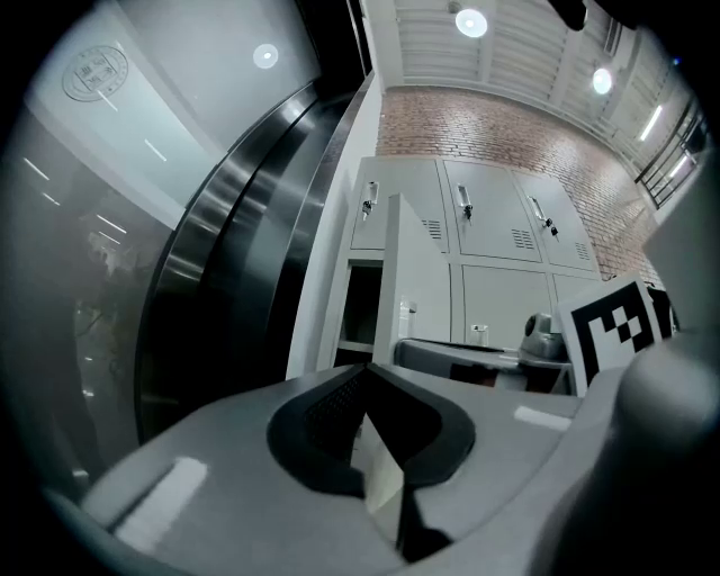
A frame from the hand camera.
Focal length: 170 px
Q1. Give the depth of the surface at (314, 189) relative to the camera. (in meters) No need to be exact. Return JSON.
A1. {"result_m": 0.33}

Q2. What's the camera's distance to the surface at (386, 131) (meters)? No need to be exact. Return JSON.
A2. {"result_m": 1.35}

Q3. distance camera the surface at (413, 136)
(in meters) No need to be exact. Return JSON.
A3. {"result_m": 1.25}

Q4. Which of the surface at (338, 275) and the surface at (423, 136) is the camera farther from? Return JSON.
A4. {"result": "surface at (423, 136)"}

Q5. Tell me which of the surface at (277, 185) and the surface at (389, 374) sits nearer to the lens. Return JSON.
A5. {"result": "surface at (389, 374)"}

